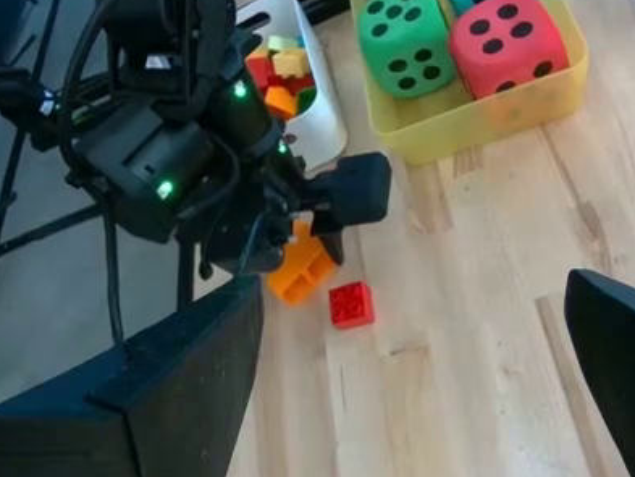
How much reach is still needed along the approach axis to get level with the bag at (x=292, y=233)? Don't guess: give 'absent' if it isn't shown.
absent

